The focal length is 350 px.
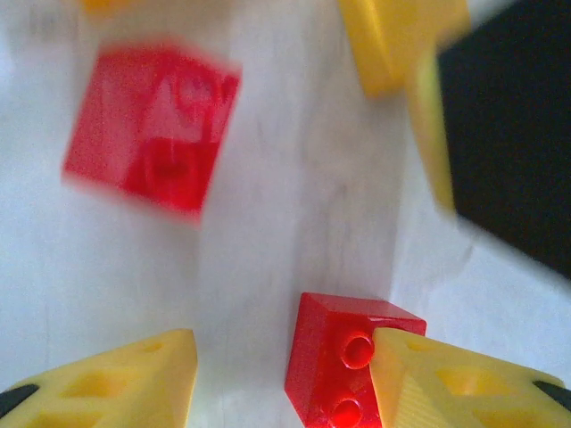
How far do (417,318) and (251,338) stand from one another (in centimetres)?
4.8

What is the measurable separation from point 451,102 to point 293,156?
4.9cm

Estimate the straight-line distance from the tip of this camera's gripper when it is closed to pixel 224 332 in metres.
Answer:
0.019

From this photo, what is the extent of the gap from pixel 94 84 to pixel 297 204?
0.062 meters

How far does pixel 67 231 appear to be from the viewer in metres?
0.088

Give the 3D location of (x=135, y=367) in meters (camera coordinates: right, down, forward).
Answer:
(-0.029, 0.031, 0.070)

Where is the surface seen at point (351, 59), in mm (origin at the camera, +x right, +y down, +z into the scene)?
(22, -48, 108)

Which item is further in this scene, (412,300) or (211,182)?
(412,300)

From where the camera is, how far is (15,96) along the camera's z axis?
83 mm

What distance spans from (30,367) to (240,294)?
0.055m

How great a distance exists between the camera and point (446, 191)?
0.241ft

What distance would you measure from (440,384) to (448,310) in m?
0.068

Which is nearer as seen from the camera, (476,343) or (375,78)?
(375,78)

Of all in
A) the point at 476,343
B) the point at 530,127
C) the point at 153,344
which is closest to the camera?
the point at 530,127

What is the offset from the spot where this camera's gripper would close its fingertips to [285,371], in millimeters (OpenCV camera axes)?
(1, 13, 14)

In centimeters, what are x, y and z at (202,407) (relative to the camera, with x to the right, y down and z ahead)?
(-2.2, 5.5, 10.0)

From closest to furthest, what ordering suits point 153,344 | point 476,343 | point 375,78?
point 153,344
point 375,78
point 476,343

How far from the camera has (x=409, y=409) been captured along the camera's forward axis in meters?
0.068

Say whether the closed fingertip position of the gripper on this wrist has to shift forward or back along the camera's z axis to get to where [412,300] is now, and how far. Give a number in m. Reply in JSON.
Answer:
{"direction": "forward", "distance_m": 0.026}

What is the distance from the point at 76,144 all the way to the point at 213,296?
5.3 centimetres

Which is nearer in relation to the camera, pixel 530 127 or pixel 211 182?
pixel 530 127

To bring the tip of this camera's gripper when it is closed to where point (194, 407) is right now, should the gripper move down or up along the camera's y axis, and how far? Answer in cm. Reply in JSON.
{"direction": "down", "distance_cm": 2.0}

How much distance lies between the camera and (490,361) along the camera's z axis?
0.070m

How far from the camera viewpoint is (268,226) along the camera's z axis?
0.103m

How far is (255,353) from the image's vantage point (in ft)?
0.340

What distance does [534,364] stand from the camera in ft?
0.446

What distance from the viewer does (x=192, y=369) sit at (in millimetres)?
90
